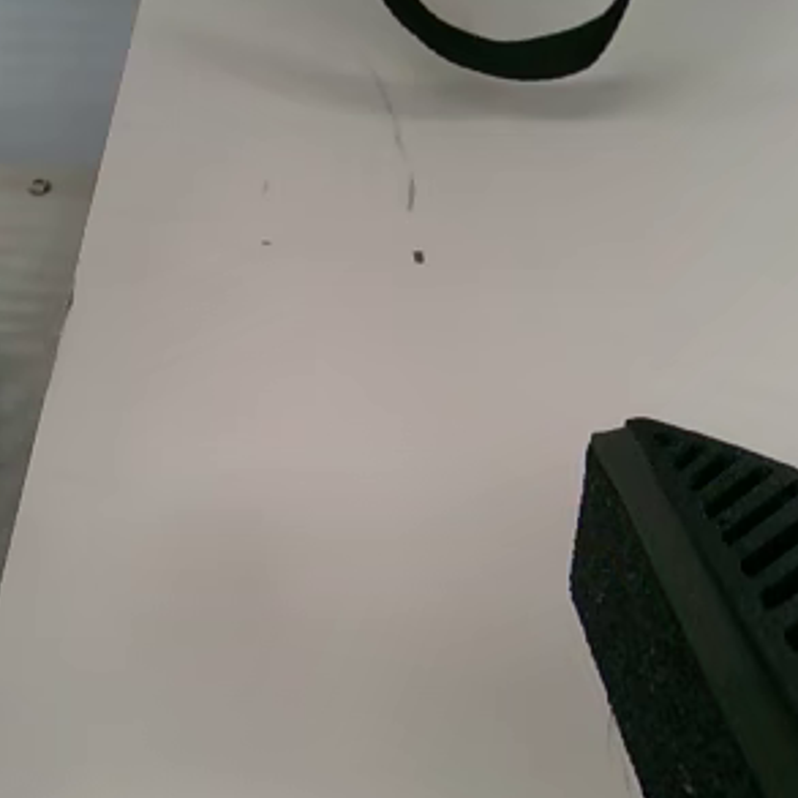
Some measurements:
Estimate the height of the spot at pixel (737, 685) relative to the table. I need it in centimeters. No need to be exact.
21 centimeters
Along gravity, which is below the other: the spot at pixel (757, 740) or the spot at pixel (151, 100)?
The spot at pixel (151, 100)
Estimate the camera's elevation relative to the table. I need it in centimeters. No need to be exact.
28 centimeters
